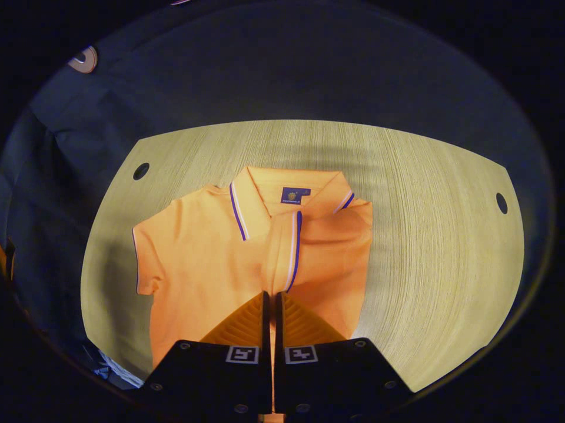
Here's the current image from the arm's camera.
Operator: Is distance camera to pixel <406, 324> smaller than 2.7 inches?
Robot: no
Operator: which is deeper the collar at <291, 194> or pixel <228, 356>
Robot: the collar at <291, 194>
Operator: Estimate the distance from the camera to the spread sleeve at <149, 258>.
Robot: 9.6 inches
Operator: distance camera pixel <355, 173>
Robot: 10.4 inches
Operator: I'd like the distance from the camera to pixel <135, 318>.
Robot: 8.0 inches
